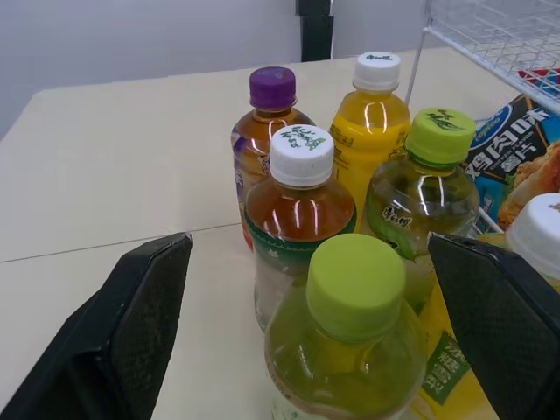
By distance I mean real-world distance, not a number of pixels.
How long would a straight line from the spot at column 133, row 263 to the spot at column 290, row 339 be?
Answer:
Roughly 7.2 cm in a straight line.
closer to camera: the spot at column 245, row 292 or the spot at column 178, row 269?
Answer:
The spot at column 178, row 269.
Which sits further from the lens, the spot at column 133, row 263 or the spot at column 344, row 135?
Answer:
Looks like the spot at column 344, row 135.
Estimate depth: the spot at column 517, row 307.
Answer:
About 6.5 cm.
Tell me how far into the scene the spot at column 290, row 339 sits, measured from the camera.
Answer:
Somewhere near 12.5 cm.
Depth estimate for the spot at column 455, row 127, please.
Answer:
16.1 cm from the camera.
